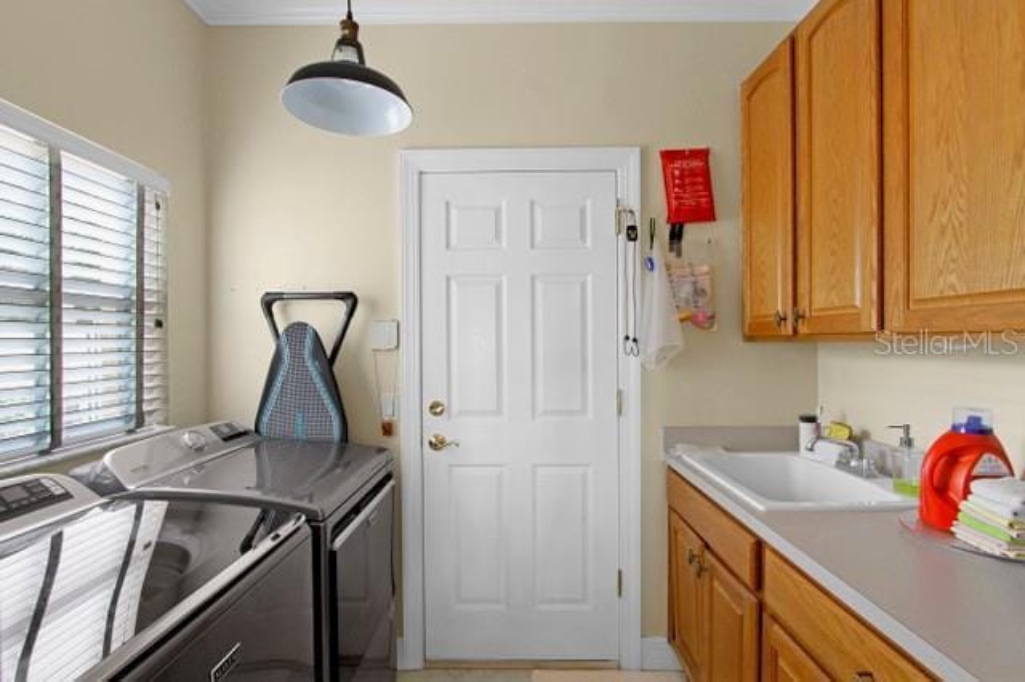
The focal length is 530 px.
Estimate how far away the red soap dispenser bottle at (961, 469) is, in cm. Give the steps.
Edges: (918, 518), (1001, 442)
True span ≈ 25.8 cm
Span in pixels = √((1001 − 918)² + (518 − 442)²) = 113 px
Distance from the camera = focal length × true span ÷ span in pixels = 530 × 25.8 ÷ 113 = 121.0 cm
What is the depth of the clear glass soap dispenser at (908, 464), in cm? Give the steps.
Edges: (904, 423), (910, 497)
True span ≈ 23.0 cm
Span in pixels = √((910 − 904)² + (497 − 423)²) = 74 px
Distance from the camera = focal length × true span ÷ span in pixels = 530 × 23.0 ÷ 74 = 164.7 cm
